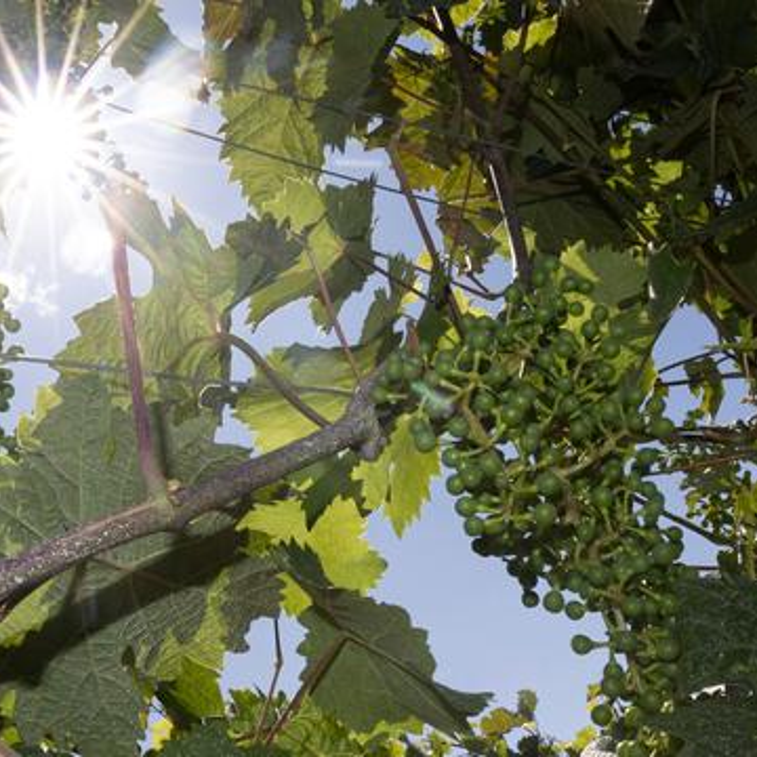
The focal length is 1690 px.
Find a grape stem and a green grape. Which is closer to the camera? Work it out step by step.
Grape stem: pixel (76, 543), depth ≈ 56.0 cm
Green grape: pixel (562, 469), depth ≈ 61.7 cm
Compare the depths: 56.0 < 61.7
Closer to the camera: grape stem
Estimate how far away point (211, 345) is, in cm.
88.5
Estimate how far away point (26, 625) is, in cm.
71.1
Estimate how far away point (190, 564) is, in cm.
72.9
